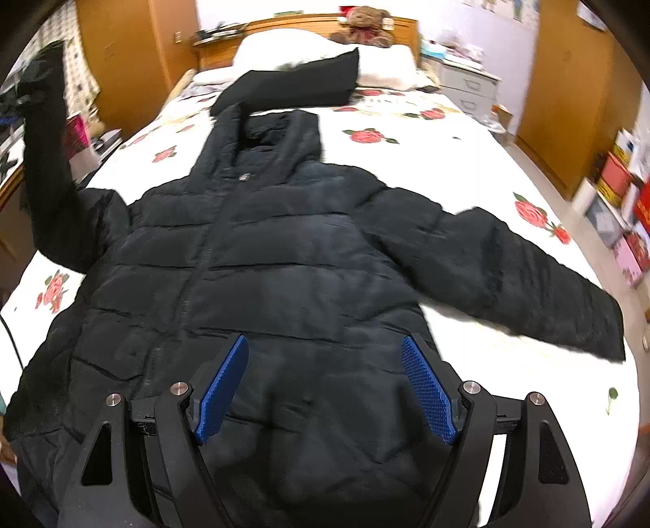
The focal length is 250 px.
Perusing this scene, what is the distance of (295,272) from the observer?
0.240 metres

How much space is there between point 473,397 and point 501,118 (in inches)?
78.63

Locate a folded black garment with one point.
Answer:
[293, 87]

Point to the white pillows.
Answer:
[320, 53]

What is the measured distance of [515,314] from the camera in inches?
8.28

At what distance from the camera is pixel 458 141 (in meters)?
0.531

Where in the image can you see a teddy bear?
(365, 22)

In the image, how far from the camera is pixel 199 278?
251mm

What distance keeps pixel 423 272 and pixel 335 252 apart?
9.2 cm

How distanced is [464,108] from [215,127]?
136.3cm

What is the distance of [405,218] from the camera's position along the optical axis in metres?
0.271

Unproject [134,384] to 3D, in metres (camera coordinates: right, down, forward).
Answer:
(-0.162, 0.097, 0.153)

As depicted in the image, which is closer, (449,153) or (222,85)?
(449,153)

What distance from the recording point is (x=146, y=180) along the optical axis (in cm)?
49.2

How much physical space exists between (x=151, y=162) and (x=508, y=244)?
86.1 cm

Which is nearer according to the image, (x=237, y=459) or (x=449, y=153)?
(x=237, y=459)

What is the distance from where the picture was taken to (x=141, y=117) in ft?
3.377

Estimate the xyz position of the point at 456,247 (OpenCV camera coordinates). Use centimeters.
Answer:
(14.3, -2.7, 24.2)

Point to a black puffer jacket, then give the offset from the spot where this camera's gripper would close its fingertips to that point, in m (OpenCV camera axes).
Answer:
(293, 260), offset (-0.032, -0.049, 0.123)

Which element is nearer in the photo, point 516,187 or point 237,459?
point 237,459

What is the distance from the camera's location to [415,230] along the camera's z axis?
0.256 meters

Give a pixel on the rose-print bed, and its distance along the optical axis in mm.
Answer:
(466, 162), 461 mm
